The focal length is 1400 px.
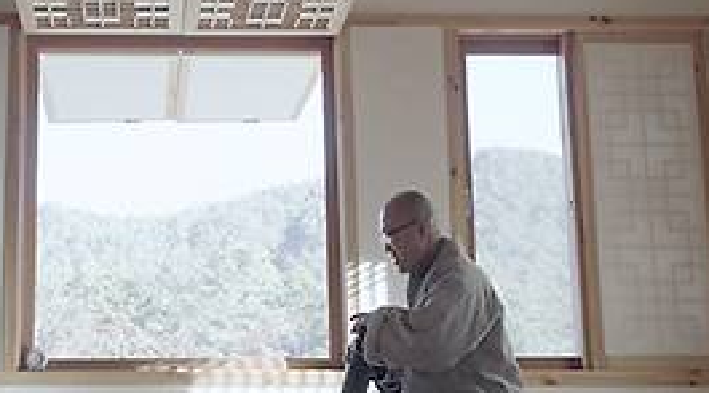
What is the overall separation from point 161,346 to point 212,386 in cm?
35

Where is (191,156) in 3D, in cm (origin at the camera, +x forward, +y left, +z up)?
(677, 79, 19)

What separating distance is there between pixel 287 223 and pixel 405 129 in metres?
0.71

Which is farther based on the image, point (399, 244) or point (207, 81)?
point (207, 81)

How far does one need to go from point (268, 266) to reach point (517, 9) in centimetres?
171

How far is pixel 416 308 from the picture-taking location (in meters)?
4.54

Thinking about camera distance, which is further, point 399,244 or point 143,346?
point 143,346

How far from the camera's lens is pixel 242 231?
667 cm

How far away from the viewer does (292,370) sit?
20.8 ft

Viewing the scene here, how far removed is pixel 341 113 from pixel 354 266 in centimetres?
73

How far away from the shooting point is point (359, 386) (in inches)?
191

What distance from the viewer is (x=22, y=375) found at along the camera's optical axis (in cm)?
611

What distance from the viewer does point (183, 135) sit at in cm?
679

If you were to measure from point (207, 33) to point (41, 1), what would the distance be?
88 centimetres

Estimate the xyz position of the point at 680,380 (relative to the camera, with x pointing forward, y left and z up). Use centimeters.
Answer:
(657, -145, -82)

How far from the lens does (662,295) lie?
6.65 meters

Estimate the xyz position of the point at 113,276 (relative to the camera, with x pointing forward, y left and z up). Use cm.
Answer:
(650, 112, -38)

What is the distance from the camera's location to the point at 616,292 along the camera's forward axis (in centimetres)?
662

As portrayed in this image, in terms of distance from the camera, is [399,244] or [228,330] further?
[228,330]

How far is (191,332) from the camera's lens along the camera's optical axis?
6530mm

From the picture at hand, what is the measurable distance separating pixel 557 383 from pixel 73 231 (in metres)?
2.30
